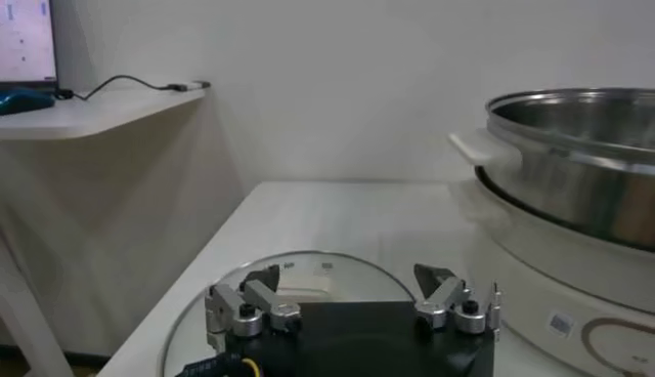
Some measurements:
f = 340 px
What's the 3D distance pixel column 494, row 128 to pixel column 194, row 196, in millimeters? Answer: 704 millimeters.
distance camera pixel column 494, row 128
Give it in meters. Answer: 0.33 meters.
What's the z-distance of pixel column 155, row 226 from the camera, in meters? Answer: 0.88 meters.
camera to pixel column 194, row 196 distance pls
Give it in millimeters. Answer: 823 millimeters.
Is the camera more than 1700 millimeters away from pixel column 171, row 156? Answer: No.
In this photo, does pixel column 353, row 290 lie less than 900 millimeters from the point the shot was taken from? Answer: Yes.
